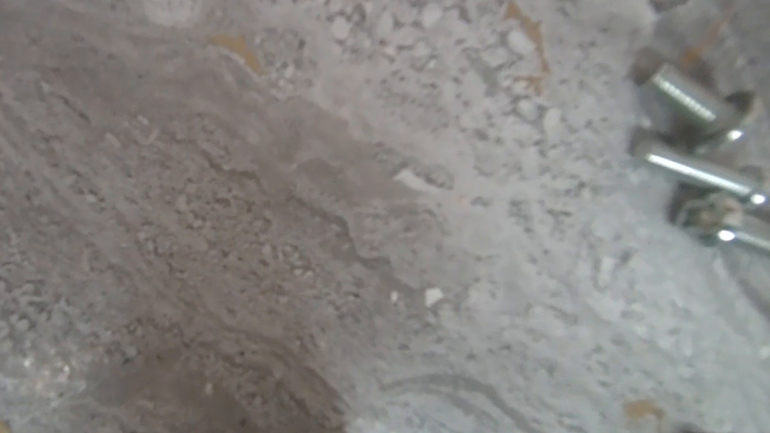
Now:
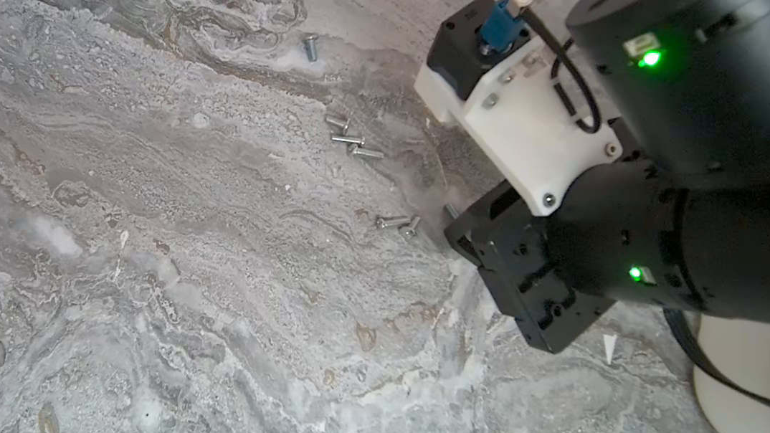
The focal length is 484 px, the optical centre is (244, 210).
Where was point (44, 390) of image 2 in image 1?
out of view
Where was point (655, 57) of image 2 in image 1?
out of view
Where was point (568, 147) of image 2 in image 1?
out of view
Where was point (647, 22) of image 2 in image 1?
moved
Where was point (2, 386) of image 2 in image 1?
out of view
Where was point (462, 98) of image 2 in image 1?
moved
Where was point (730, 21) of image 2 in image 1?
moved
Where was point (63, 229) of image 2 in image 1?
out of view
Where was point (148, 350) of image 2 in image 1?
out of view
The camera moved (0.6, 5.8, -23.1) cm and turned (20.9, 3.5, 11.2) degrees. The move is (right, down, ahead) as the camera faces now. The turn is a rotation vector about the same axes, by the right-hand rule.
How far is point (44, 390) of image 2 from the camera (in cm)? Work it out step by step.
Match in image 1: out of view, so can't triangulate
Depth ≈ 27.6 cm
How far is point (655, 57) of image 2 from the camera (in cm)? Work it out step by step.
Match in image 1: out of view, so can't triangulate
Depth ≈ 12.9 cm
